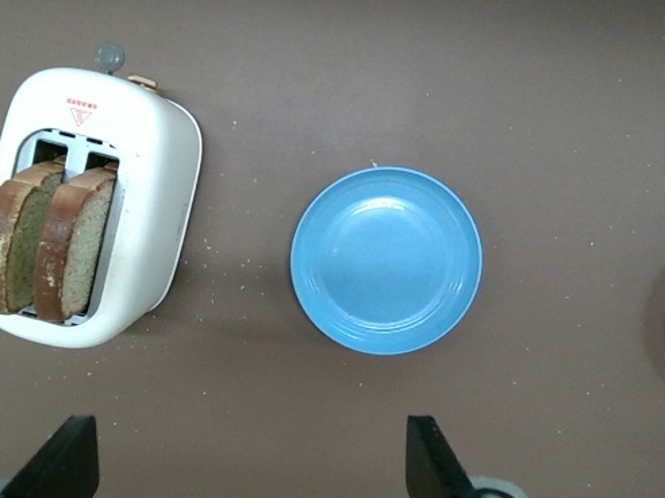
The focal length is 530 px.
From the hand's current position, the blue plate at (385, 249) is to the right.
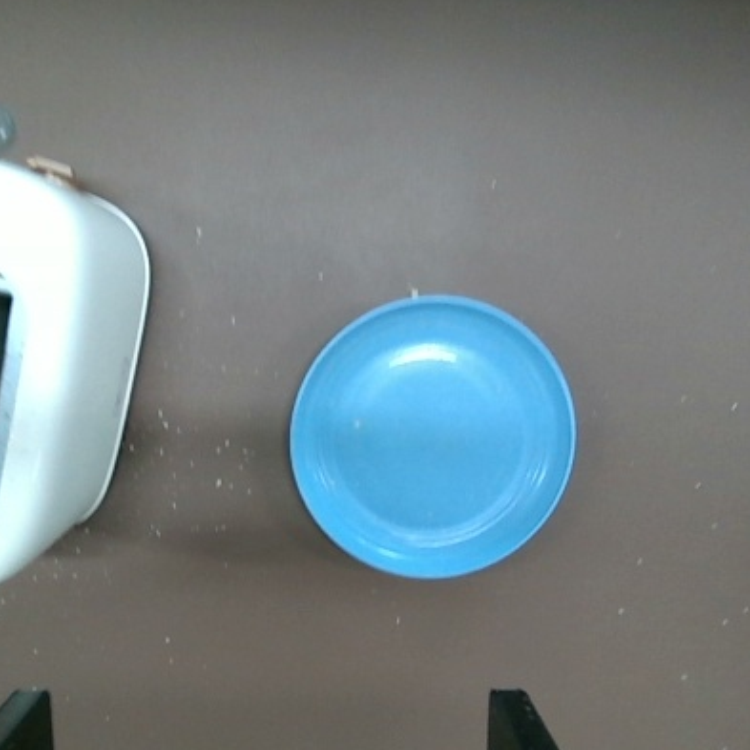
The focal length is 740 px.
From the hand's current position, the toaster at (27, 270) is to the left.
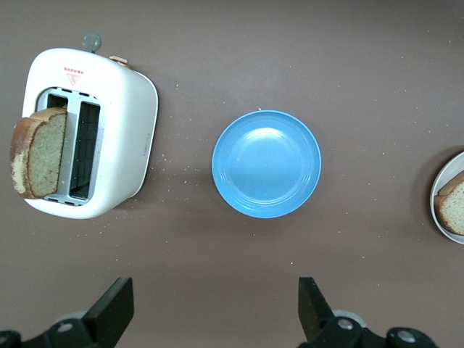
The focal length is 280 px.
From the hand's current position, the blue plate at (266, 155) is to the right.
